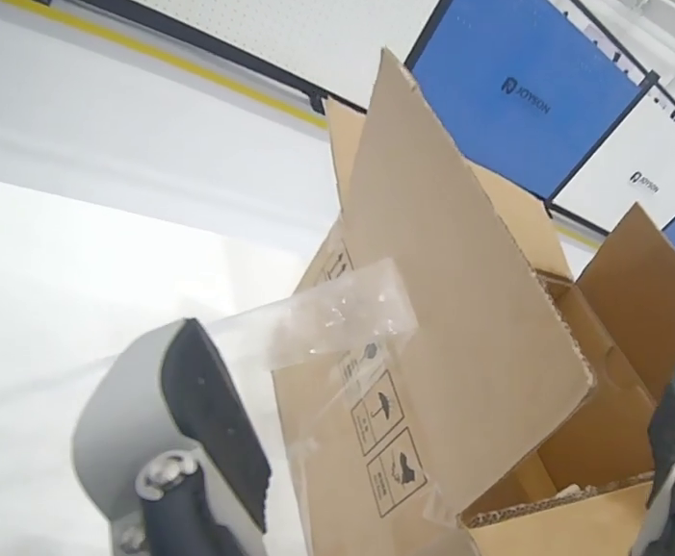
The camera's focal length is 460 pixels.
Prompt: What depth does the camera see pixel (386, 0) at? Tell me briefly.
Response: Around 225 centimeters.

Prompt: Looking at this photo, is pixel (421, 142) farther from the camera than pixel (48, 8)? (Y/N)
Response: N

Prompt: Between pixel (88, 153) and pixel (423, 6), what's closest to the camera? Tell me briefly.
Response: Closer: pixel (88, 153)

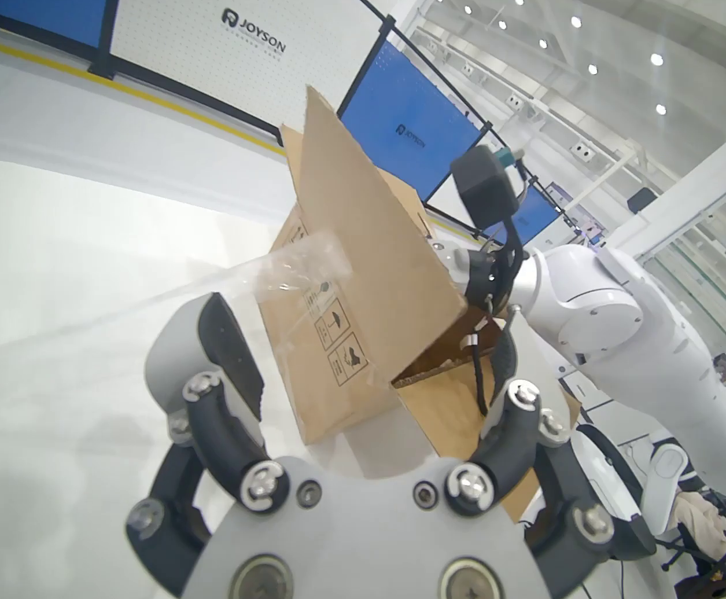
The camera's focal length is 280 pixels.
Prompt: What depth does the camera see pixel (143, 329) at? Tell me briefly.
Response: Around 29 centimeters.

Prompt: Looking at this photo, is pixel (468, 366) farther from the camera than pixel (90, 21)? (Y/N)
Response: N

Prompt: Between pixel (644, 150) and pixel (248, 211), what's closest to the camera? Tell me briefly.
Response: Closer: pixel (248, 211)

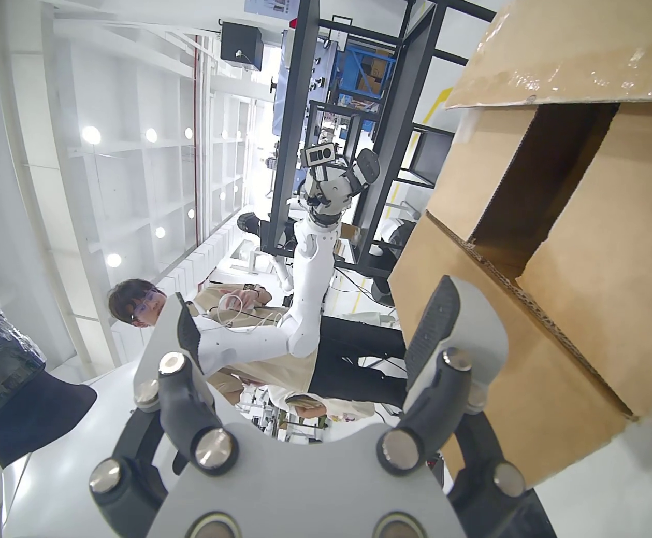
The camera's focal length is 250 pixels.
Prompt: What depth does the camera see pixel (152, 359) at? Tell me briefly.
Response: Around 8 centimeters.

Prompt: Looking at this photo, is pixel (196, 437) farther from the camera than pixel (209, 293)? (Y/N)
Response: N

Prompt: Between pixel (492, 32) and pixel (214, 30), what's closest to the camera? Tell me briefly.
Response: Closer: pixel (492, 32)

